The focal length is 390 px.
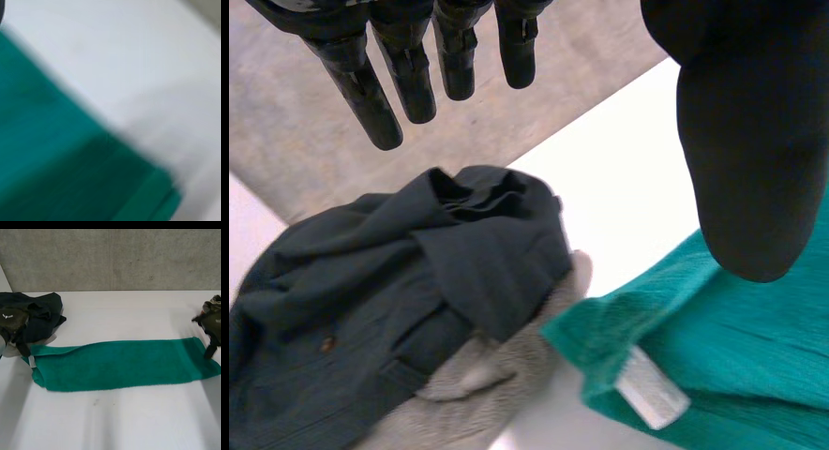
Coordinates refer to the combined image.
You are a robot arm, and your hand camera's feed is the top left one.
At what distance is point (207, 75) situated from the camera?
473 mm

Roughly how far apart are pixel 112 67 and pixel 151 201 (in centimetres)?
14.9

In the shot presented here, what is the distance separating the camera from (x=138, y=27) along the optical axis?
466 millimetres

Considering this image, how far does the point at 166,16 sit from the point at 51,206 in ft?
1.293

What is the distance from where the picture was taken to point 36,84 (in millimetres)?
291

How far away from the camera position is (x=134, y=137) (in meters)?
0.303

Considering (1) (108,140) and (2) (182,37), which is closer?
(1) (108,140)

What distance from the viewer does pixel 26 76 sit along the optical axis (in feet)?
0.959

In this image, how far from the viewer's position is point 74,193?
0.763 feet

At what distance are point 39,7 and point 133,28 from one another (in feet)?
0.394

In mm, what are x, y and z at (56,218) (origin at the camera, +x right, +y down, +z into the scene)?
(-29, 59, 213)

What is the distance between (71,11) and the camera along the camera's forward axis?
403 mm

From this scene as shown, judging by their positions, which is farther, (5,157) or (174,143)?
(174,143)

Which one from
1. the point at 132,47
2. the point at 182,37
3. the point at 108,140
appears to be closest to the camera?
the point at 108,140

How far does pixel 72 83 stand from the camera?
1.033 ft

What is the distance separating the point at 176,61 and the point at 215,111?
0.079 m

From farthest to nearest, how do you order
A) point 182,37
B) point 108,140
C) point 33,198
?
point 182,37
point 108,140
point 33,198

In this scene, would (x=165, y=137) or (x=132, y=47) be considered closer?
(x=165, y=137)

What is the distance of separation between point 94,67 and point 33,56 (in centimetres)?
5.6

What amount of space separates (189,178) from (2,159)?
0.144 metres

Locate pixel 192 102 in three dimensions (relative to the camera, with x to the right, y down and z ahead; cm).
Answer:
(8.4, -0.9, 39.7)

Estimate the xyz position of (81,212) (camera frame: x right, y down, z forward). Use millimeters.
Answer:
(-16, 59, 224)

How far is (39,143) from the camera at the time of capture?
9.86 inches
